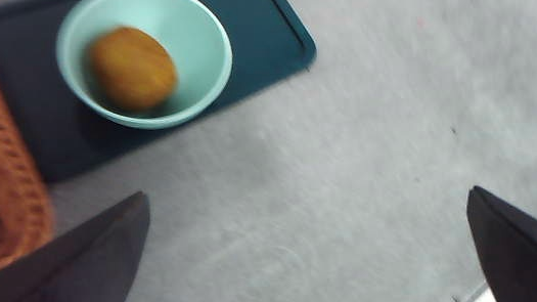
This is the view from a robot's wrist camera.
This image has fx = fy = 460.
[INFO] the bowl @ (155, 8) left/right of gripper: Left.
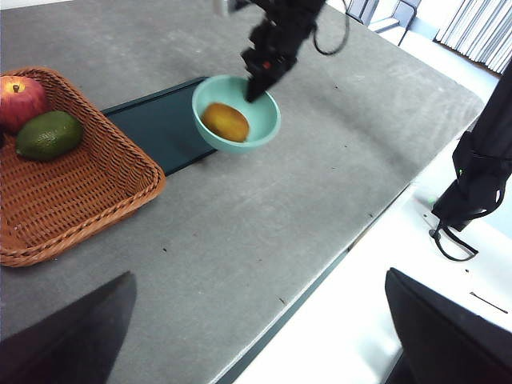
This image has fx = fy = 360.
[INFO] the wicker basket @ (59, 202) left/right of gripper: Left.
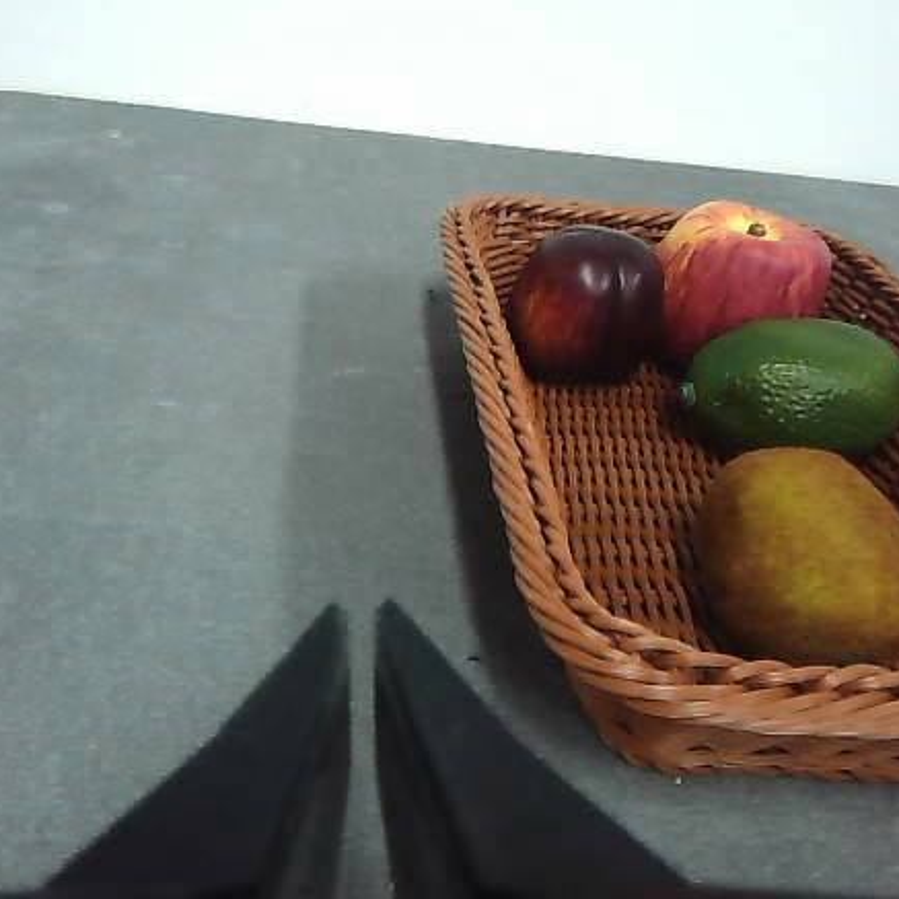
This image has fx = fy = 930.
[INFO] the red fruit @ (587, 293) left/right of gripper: Right.
